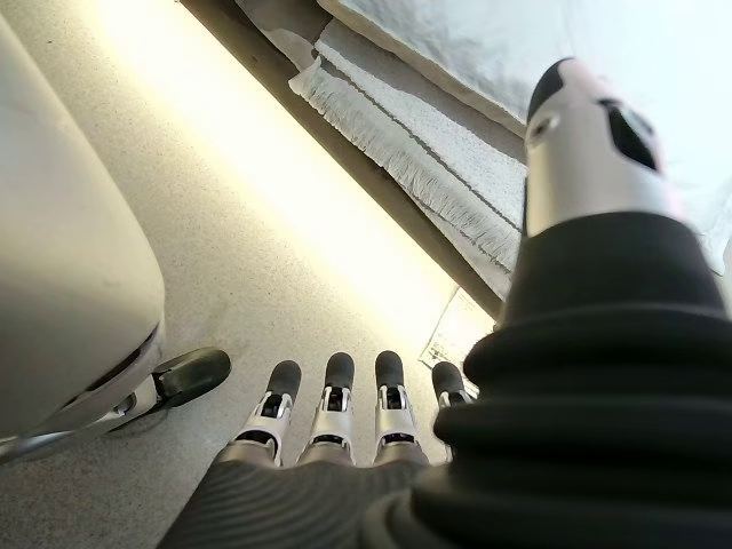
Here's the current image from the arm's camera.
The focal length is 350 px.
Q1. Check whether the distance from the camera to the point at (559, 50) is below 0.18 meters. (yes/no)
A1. no

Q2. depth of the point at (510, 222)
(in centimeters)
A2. about 52.0 centimeters

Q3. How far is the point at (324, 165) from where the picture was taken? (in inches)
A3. about 26.9 inches

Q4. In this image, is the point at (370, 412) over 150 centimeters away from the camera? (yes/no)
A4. no

